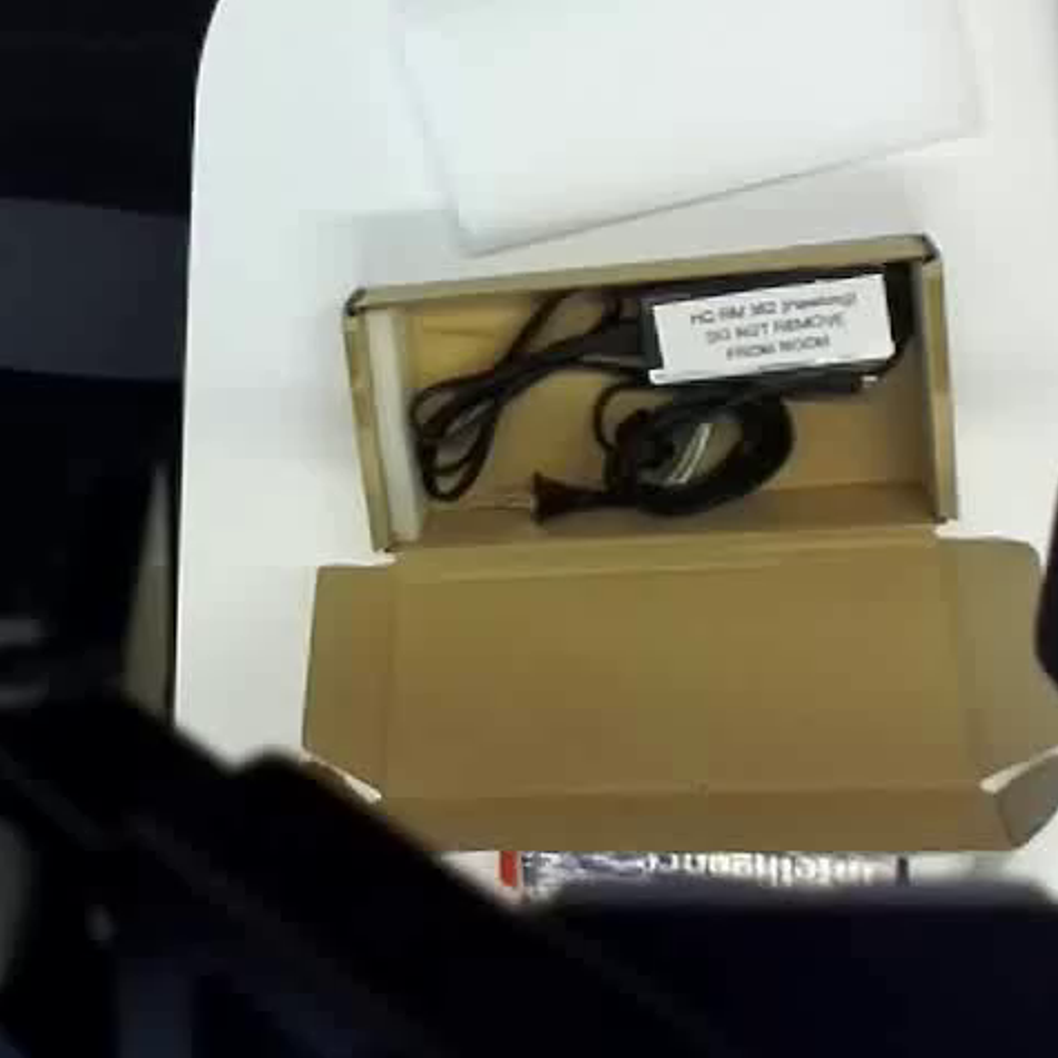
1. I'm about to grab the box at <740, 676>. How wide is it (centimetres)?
Something like 26.9cm.
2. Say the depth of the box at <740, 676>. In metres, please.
0.679m, roughly.
